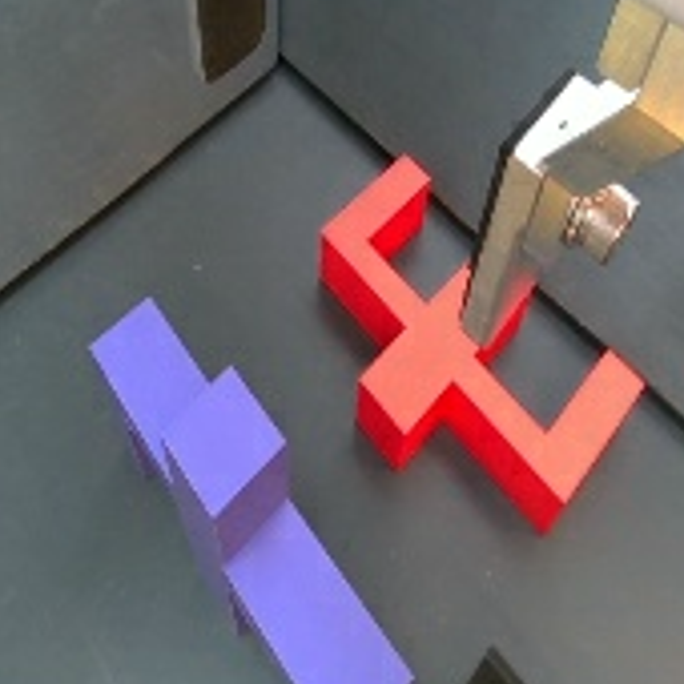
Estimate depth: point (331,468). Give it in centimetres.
Approximately 31.3 centimetres.
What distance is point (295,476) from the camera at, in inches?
12.2 inches or so.
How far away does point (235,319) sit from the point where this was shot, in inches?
I'd say 13.6 inches.
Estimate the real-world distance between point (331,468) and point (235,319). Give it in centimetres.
Around 8.4 centimetres, point to point.
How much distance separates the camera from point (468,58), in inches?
12.9 inches from the camera.
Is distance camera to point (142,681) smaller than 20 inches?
Yep
